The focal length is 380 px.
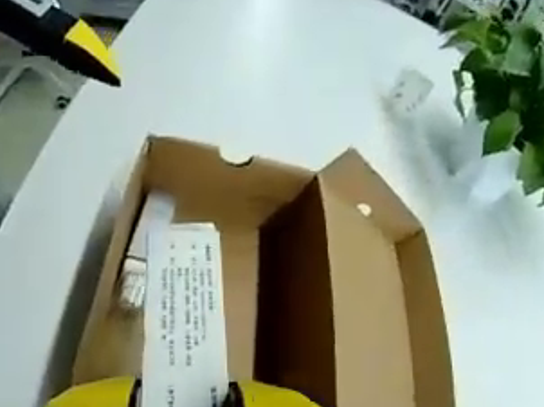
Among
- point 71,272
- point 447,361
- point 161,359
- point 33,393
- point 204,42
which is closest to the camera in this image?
point 161,359

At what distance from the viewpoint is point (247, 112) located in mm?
527

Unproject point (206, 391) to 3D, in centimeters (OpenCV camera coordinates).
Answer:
(-1.7, 5.7, 10.4)

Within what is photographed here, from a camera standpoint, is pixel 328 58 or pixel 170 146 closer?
pixel 170 146

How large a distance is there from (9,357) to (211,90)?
0.437 meters

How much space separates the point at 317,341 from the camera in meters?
0.254

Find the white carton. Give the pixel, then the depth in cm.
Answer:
(182,400), 10.0 cm

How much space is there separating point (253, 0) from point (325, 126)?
52.5cm

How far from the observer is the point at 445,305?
425mm

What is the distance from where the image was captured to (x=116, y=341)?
0.264 meters

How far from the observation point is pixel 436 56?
117.0 cm

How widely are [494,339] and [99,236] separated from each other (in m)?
0.490

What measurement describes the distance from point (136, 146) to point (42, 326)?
23.1 centimetres

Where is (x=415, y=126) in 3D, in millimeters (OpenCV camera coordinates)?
(283, -143, 696)

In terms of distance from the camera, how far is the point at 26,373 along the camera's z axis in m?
0.219

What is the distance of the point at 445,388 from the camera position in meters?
0.296

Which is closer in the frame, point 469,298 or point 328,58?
point 469,298

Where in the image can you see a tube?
(139, 260)

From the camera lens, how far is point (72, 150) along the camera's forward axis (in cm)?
37.3
